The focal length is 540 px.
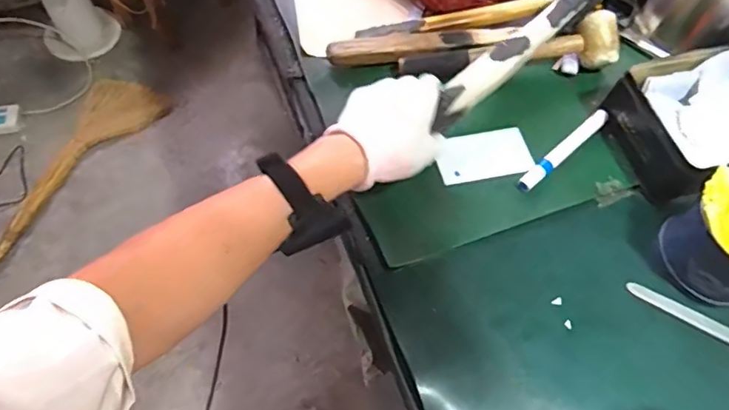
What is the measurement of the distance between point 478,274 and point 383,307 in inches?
3.86

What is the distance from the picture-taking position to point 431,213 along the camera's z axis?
549 mm

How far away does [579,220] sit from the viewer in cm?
56.0

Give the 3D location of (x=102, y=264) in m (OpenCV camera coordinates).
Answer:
(-0.189, 0.043, 0.390)

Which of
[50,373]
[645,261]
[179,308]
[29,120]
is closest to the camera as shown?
[50,373]

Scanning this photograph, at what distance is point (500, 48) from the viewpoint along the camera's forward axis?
591 mm

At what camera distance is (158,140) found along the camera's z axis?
59.55 inches

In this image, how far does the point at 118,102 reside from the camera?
1.52m

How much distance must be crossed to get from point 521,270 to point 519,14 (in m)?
0.34

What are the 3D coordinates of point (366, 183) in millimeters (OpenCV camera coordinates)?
(2, -19, 478)

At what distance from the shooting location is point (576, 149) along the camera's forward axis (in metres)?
0.60

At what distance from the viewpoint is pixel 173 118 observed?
5.003ft

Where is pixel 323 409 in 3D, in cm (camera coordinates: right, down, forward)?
(-8.9, 44.1, 118.1)

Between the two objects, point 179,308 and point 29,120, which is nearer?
point 179,308

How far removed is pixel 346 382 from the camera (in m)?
1.21

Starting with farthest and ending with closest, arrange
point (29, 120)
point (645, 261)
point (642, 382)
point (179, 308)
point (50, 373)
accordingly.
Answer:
point (29, 120), point (645, 261), point (642, 382), point (179, 308), point (50, 373)

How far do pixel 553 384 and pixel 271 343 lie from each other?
0.86m

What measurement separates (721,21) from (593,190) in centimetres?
28.0

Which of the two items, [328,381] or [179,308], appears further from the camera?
[328,381]

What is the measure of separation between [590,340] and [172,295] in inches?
14.51

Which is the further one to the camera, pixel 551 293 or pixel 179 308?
pixel 551 293

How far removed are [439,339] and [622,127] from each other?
0.32 metres

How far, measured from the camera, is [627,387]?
0.48 meters
